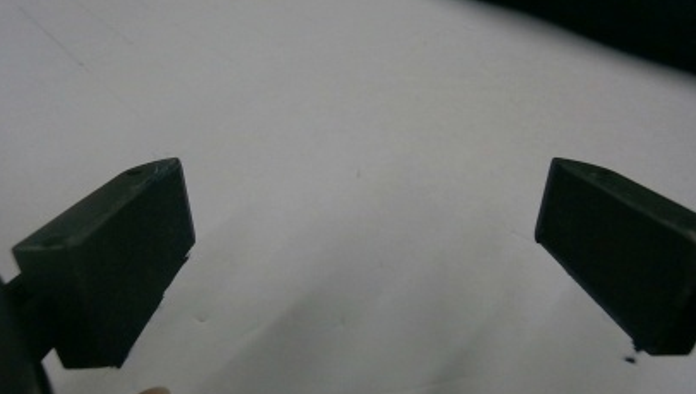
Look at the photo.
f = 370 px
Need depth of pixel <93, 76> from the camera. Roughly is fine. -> ~20 cm.
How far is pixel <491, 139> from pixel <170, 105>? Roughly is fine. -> ~15 cm.
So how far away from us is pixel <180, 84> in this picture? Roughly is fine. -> ~19 cm.
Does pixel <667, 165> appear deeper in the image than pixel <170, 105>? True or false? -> False.
